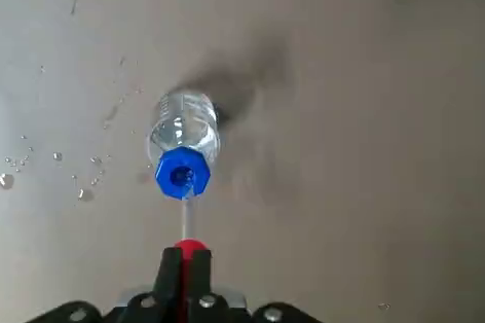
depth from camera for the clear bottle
Roughly 280 mm.
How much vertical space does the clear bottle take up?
Roughly 107 mm.
